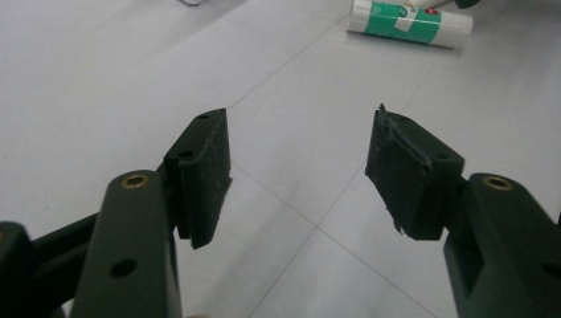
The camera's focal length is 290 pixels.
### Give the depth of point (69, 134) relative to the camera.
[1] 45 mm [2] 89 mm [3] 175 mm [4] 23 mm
[3] 175 mm

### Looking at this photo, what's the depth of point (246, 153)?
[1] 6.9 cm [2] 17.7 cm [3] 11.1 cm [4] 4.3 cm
[2] 17.7 cm

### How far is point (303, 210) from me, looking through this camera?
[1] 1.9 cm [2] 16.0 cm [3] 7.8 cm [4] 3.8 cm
[2] 16.0 cm

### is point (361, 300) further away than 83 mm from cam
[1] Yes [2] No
[1] Yes

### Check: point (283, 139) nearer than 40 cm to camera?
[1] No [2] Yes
[2] Yes

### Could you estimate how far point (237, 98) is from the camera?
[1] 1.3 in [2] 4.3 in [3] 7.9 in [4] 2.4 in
[3] 7.9 in

